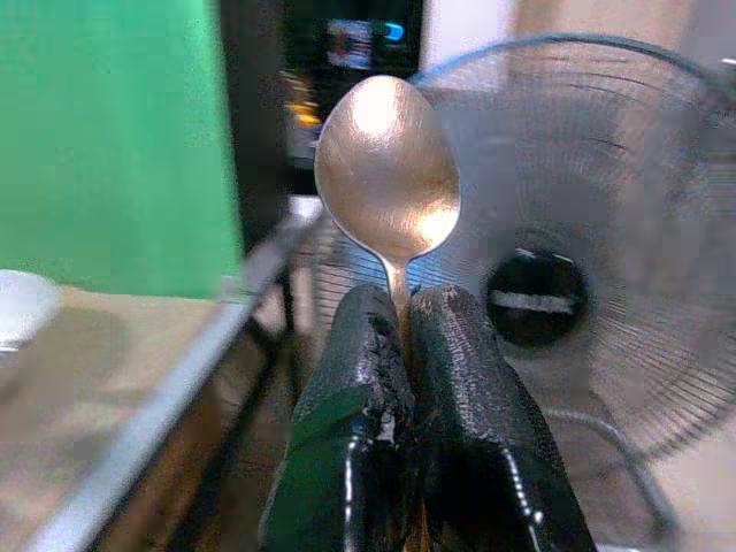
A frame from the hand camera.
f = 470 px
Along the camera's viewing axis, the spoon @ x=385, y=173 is thirteen centimetres out.
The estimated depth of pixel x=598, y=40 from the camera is thirty-eight centimetres.
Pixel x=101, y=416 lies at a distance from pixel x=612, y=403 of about forty-four centimetres.
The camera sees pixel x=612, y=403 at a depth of forty-five centimetres.
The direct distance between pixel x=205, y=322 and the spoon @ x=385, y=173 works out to thirty-four centimetres.
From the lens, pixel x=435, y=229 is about thirteen centimetres away.
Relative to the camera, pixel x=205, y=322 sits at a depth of forty-three centimetres.
